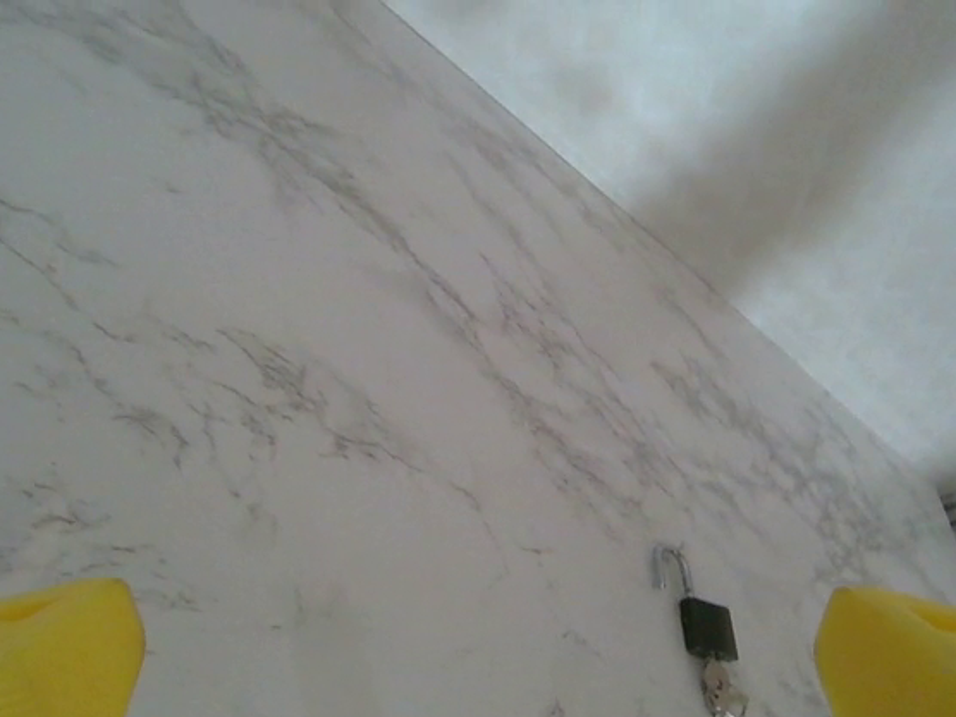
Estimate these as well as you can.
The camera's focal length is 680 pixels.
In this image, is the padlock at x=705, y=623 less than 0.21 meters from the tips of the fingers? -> No
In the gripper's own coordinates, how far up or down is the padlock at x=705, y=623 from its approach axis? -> 0.202 meters down
